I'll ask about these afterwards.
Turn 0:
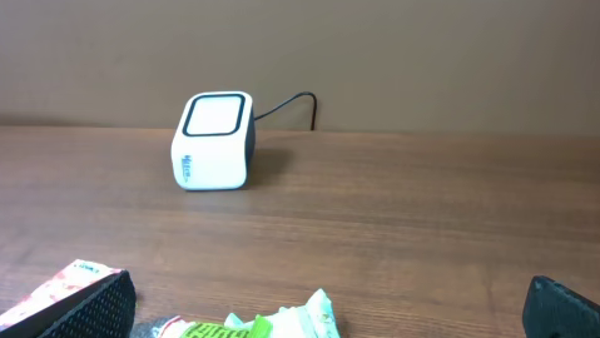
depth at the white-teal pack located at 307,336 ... 27.2 cm
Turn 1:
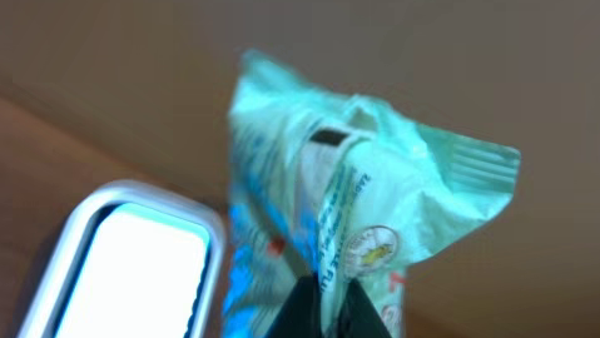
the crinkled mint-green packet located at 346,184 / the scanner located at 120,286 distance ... 18.2 cm
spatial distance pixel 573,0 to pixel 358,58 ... 12.6 cm
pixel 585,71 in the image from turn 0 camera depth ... 51.9 cm
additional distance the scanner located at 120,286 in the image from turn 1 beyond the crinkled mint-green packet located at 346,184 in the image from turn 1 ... 13.7 cm
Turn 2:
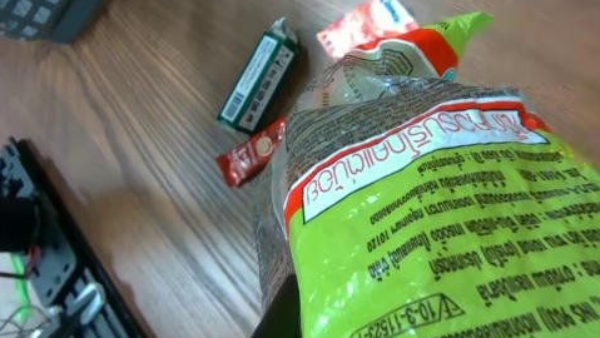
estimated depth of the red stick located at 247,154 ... 38.0 cm
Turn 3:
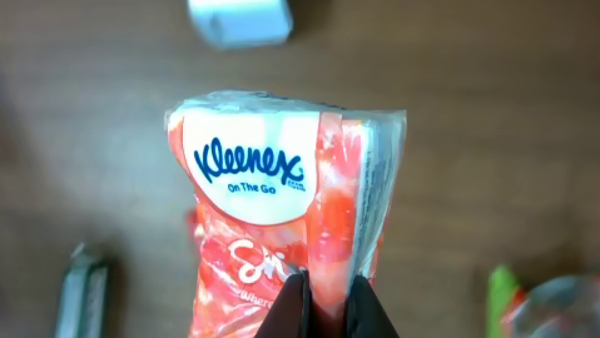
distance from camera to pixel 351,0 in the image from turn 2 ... 36.2 cm
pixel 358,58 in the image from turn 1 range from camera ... 25.6 cm
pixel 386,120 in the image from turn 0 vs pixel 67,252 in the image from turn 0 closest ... Pixel 67,252 in the image from turn 0
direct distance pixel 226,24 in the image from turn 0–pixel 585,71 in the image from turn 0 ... 51.2 cm
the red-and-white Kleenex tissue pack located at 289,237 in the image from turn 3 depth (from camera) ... 9.2 cm
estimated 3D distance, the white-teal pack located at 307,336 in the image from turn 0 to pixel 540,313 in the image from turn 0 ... 20.7 cm
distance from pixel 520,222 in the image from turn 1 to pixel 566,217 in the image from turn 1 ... 4.1 cm
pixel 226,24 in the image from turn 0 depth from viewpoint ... 59.7 cm
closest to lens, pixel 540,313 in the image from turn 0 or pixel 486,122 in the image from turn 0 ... Pixel 540,313 in the image from turn 0
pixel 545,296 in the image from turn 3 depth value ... 28.1 cm
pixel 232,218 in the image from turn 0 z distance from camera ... 45.4 cm
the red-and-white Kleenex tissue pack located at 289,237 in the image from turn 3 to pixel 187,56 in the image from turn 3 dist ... 38.7 cm
